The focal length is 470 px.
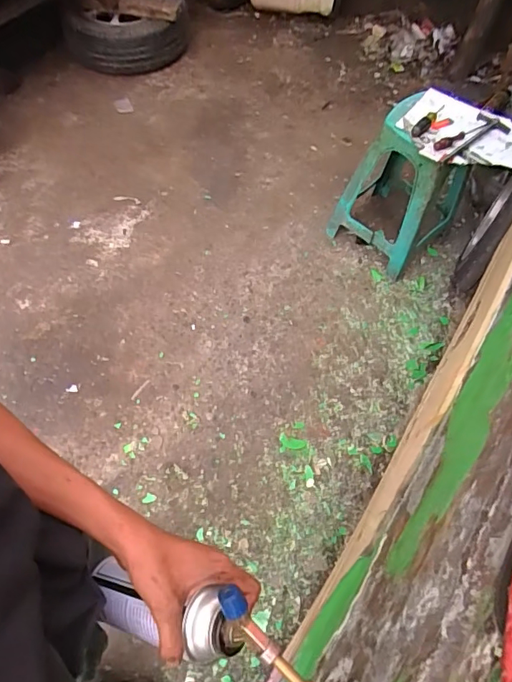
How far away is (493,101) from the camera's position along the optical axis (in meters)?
2.09

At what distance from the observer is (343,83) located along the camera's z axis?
228.2 centimetres

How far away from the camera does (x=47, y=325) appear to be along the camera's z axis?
150.6 cm

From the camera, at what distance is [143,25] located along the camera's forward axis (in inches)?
80.36

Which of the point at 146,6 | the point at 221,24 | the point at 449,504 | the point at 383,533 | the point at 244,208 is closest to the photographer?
the point at 449,504

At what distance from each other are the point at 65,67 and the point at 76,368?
1.58 m

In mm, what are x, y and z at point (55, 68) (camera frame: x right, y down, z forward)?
(-945, -1275, 2217)

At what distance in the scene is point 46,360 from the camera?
57.33 inches

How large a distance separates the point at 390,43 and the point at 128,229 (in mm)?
1617

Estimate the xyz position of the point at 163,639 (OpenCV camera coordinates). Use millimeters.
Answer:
(-74, 238, 362)

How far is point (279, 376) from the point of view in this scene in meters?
1.48

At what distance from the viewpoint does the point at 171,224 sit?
1769 millimetres

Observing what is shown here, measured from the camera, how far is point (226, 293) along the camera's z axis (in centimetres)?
162.3

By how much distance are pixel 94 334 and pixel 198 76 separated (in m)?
1.34

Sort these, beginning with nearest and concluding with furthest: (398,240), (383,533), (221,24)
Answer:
1. (383,533)
2. (398,240)
3. (221,24)

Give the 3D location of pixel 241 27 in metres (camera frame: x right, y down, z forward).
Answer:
(-0.076, -1.498, 2.311)

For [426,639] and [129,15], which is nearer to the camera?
[426,639]

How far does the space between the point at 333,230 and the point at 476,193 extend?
0.61m

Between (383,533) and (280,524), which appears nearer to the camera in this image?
(383,533)

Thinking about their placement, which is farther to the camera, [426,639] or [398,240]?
[398,240]

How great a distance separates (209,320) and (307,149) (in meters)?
0.95

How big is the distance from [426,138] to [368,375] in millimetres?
691

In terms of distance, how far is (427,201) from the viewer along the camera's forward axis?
4.703 feet
